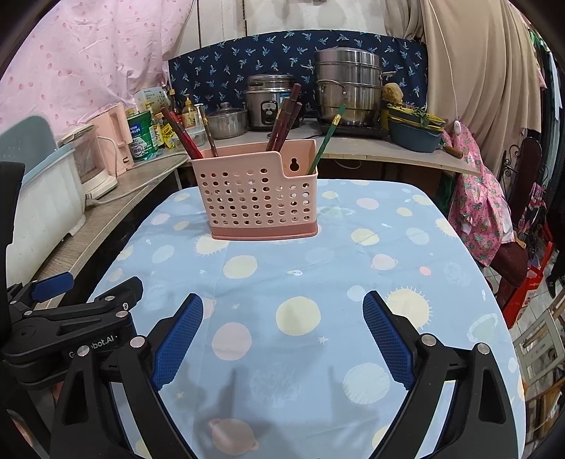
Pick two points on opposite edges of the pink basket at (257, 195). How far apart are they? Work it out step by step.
Actual span: about 15.9 cm
Opposite edges: (252, 143), (260, 240)
Span in pixels = sqrt((260 - 252)^2 + (240 - 143)^2) = 97 px
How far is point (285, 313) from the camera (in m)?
0.249
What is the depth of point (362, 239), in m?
0.339
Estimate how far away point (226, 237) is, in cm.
36.5
